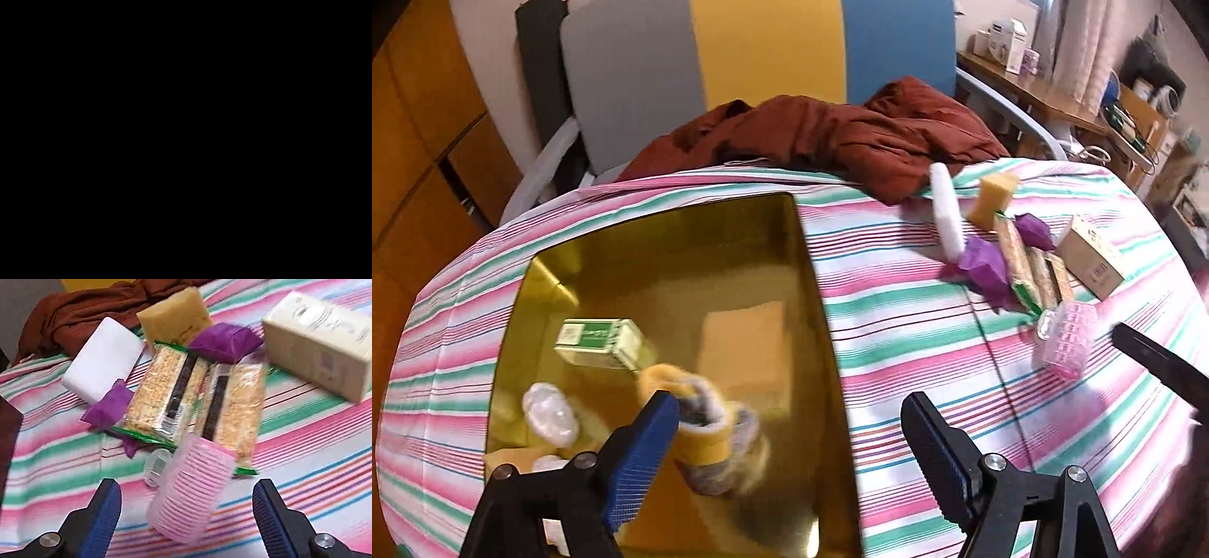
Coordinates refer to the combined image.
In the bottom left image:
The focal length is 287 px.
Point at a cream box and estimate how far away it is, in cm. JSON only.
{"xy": [325, 346], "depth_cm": 18.3}
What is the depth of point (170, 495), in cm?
16.2
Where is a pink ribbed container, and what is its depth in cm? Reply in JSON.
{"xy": [190, 488], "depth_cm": 16.0}
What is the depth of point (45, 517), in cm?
22.6
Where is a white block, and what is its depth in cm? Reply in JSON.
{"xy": [102, 359], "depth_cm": 27.7}
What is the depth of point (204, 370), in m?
0.253
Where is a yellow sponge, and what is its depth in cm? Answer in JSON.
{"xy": [176, 313], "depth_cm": 27.0}
